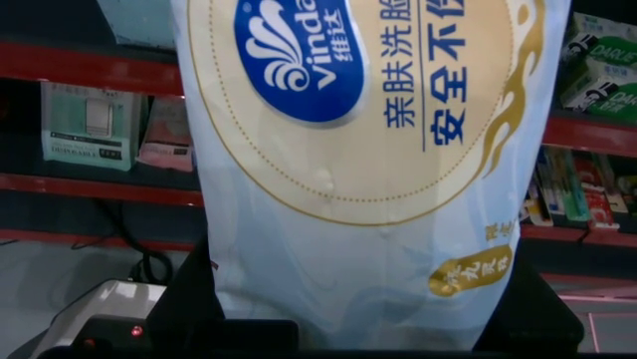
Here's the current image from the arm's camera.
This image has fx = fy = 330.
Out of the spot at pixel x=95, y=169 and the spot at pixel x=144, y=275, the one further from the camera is the spot at pixel x=144, y=275.
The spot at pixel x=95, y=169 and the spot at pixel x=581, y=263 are 1539mm apart.
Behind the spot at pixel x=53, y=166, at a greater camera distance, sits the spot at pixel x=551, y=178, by 146mm.
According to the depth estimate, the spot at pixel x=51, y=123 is 670mm from the camera.
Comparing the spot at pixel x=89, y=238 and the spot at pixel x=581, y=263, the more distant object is the spot at pixel x=581, y=263.
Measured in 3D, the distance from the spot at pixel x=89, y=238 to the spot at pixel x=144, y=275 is 202mm.
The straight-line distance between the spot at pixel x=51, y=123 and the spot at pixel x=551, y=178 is 1182mm.
